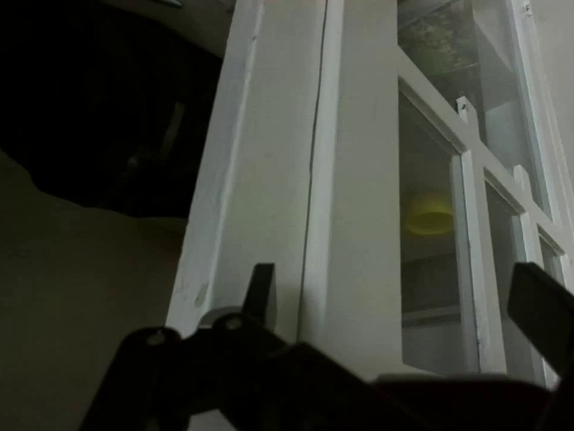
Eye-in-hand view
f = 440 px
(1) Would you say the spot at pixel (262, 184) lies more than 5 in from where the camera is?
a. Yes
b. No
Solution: a.
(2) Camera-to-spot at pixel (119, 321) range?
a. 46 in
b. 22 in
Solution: b.
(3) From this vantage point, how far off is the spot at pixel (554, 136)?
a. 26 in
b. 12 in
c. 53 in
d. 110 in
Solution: a.
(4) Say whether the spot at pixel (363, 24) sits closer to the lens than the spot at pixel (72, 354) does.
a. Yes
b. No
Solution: a.
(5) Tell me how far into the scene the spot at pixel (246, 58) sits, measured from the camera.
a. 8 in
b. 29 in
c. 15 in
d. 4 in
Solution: a.
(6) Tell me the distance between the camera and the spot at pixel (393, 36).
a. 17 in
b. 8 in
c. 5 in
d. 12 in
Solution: d.
